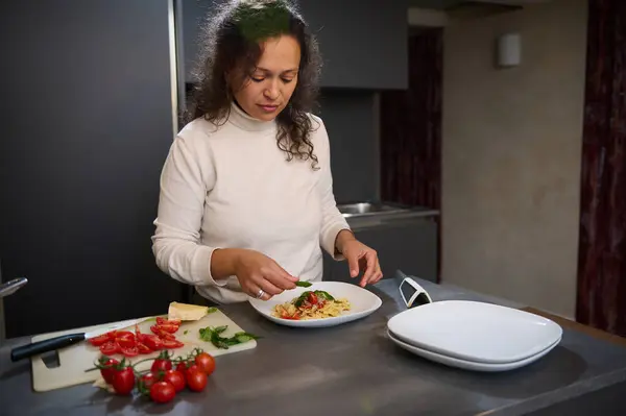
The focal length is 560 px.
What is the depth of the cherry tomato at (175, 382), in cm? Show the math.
Edges: (166, 371), (184, 388)
Actual size: about 3.3 cm
Size in the image = sqrt((184 - 166)^2 + (388 - 371)^2) = 25 px
Distance from the camera = focal length * actual size / size in the image = 560 * 3.3 / 25 = 73.9 cm
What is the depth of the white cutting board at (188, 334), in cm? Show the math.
Edges: (30, 366), (236, 324)
Actual size: about 33.3 cm
Size in the image = sqrt((236 - 30)^2 + (366 - 324)^2) = 210 px
Distance from the camera = focal length * actual size / size in the image = 560 * 33.3 / 210 = 88.8 cm
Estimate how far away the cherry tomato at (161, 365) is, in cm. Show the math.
Edges: (150, 368), (172, 365)
Actual size: about 3.0 cm
Size in the image = sqrt((172 - 150)^2 + (368 - 365)^2) = 22 px
Distance from the camera = focal length * actual size / size in the image = 560 * 3.0 / 22 = 76.4 cm
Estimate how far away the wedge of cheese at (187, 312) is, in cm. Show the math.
Edges: (168, 309), (207, 314)
Actual size: about 7.2 cm
Size in the image = sqrt((207 - 168)^2 + (314 - 309)^2) = 39 px
Distance from the camera = focal length * actual size / size in the image = 560 * 7.2 / 39 = 103.4 cm
